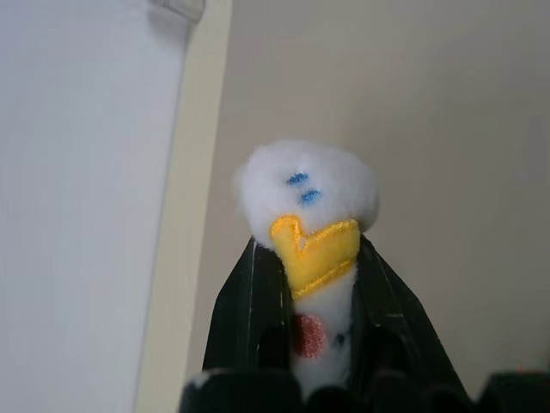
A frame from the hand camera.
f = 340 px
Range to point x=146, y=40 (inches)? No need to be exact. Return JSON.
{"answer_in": 21}
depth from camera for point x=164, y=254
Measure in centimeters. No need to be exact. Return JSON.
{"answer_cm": 52}
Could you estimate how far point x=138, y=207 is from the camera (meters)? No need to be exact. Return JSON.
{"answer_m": 0.55}
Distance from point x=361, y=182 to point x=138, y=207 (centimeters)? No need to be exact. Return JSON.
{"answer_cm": 53}
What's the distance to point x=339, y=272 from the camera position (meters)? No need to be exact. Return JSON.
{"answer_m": 0.07}
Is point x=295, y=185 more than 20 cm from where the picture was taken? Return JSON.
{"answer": false}
